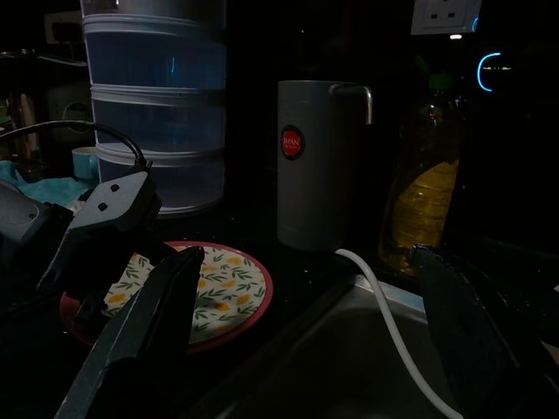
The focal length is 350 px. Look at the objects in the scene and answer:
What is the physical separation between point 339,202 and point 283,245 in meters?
0.109

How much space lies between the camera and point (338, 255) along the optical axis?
0.518 m

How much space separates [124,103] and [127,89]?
22 millimetres

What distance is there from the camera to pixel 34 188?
2.069ft

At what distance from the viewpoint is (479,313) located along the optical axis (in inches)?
3.02

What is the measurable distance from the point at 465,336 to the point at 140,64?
0.589m

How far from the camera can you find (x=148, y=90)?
54.8cm

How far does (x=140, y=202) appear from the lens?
0.826ft

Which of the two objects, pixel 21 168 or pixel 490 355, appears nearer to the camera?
pixel 490 355

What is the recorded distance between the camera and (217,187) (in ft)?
2.156

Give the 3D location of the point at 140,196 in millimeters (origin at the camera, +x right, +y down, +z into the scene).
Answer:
(-99, -2, 252)

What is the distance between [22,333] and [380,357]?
0.380m

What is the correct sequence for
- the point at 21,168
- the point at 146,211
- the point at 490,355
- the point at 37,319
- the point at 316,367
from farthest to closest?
1. the point at 21,168
2. the point at 316,367
3. the point at 37,319
4. the point at 146,211
5. the point at 490,355

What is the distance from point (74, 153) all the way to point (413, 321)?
68.9 centimetres

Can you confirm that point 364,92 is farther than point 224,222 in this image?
No

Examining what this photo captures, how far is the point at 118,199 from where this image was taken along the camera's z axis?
24.8 cm

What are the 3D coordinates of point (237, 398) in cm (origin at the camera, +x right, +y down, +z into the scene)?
(-3.7, 17.3, 30.5)

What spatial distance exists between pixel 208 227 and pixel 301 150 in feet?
0.693

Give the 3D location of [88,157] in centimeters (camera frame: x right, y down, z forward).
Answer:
(-38.0, -8.2, 70.5)

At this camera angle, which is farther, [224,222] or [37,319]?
[224,222]

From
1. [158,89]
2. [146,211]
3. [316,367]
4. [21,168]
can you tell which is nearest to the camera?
[146,211]

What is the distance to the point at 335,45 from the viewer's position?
1.865 feet

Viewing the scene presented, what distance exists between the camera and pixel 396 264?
19.40 inches
